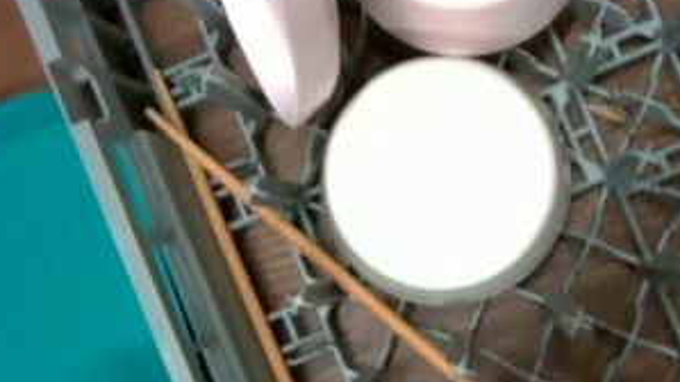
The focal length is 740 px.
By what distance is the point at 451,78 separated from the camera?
30.7cm

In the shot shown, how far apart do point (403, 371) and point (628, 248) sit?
135 mm

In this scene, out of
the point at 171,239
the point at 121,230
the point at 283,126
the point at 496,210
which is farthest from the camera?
the point at 283,126

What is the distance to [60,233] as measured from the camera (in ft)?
1.433

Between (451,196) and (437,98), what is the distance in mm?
41

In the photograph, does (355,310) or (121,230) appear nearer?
(121,230)

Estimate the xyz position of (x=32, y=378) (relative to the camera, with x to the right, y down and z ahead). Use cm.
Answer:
(-17.1, 10.7, 43.4)

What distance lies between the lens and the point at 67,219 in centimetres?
43.7

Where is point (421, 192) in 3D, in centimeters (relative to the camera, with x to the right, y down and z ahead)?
(3.5, 0.1, 30.5)

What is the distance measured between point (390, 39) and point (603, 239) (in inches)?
6.10

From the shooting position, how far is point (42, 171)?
44.1 centimetres

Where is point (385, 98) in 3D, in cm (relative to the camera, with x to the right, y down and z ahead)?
(2.0, -3.8, 31.1)

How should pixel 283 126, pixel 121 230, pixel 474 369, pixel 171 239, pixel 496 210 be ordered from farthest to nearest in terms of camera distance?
pixel 283 126 > pixel 474 369 > pixel 171 239 > pixel 121 230 > pixel 496 210

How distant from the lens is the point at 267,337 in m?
0.387

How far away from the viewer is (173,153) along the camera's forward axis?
392 millimetres

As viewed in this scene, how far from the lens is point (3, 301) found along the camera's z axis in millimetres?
441

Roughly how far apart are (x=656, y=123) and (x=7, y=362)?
0.381m

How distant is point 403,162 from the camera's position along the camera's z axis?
30.7 centimetres

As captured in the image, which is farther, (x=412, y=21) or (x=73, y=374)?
(x=73, y=374)

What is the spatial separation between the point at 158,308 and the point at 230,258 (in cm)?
7.9

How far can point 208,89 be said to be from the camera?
35.7 cm

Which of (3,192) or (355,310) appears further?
(3,192)

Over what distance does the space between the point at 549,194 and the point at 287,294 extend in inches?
6.46
